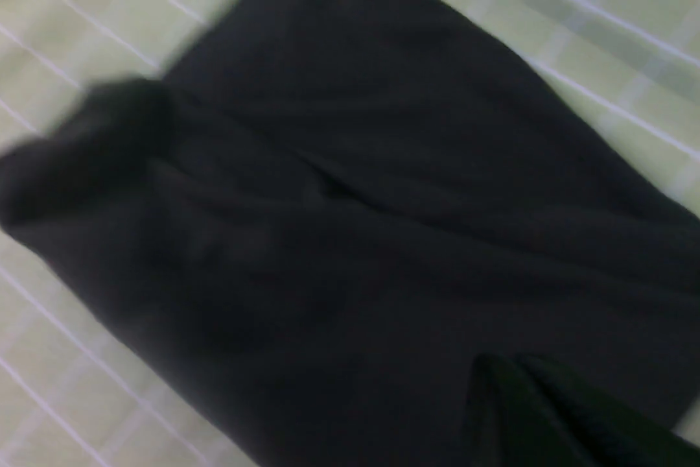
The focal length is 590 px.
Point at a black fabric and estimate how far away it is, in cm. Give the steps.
Pixel: (335, 213)
Endpoints: (213, 422), (531, 70)
Apparent size = √((531 − 213)² + (422 − 70)²) = 474 px
Real size ≈ 24.3 cm
Distance from the camera = focal length × real size ÷ apparent size = 590 × 24.3 ÷ 474 = 30.2 cm
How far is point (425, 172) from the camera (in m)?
0.30
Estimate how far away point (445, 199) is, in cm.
29.8
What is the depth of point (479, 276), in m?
0.29
